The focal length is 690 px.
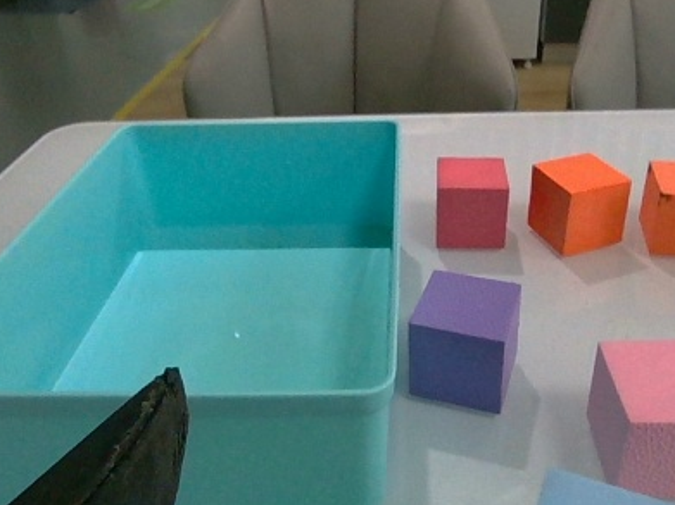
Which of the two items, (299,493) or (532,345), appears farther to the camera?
(532,345)

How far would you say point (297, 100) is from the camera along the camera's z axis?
3.472ft

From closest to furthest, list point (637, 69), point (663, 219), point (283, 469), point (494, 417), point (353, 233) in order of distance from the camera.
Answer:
point (283, 469)
point (494, 417)
point (663, 219)
point (353, 233)
point (637, 69)

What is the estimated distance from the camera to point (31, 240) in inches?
17.69

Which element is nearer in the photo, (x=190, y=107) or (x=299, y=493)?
(x=299, y=493)

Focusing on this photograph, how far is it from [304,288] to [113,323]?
0.145m

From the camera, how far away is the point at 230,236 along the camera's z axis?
2.021 feet

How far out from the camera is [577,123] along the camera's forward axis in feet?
2.627

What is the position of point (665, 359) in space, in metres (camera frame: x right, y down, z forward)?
(0.179, 0.058, 0.366)

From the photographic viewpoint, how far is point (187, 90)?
1.001m

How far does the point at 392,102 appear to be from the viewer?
1031 millimetres

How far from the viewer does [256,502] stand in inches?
14.32

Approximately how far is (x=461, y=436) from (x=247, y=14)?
30.83 inches

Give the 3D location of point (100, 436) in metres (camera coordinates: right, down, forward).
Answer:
(-0.028, 0.022, 0.086)

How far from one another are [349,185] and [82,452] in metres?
0.521

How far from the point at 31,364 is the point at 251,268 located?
0.187 metres

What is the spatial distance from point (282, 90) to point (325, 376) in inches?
26.69

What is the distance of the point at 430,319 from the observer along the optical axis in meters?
0.409

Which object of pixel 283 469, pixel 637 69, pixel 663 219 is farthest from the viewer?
pixel 637 69

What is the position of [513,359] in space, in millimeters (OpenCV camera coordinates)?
(116, 70, 448)

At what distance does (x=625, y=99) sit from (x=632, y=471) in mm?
746

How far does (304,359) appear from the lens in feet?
1.586

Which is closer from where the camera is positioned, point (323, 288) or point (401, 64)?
point (323, 288)
